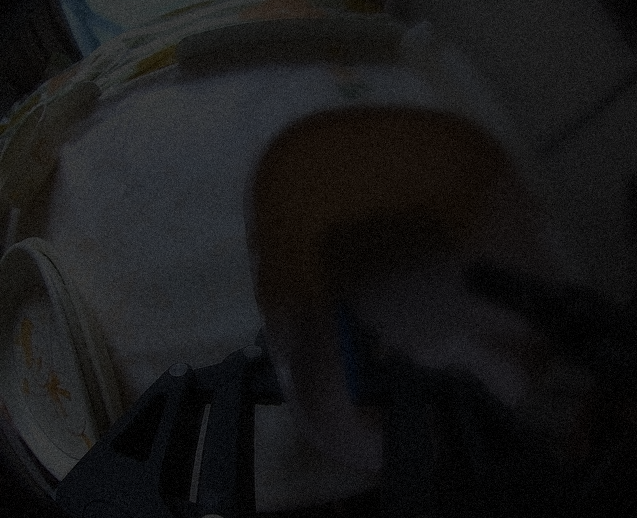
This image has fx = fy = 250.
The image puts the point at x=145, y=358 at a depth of 11.7 cm.
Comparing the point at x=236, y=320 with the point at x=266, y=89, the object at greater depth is the point at x=266, y=89.
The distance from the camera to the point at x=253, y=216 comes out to 7.8 cm.
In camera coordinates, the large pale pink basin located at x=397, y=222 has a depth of 15.3 cm.
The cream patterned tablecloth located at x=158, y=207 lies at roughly 14.8 cm from the camera.
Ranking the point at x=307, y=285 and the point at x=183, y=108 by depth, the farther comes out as the point at x=183, y=108.
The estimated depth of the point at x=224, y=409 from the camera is 5.1 cm.
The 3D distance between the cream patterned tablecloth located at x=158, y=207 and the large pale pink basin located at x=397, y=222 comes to 16.6 cm.
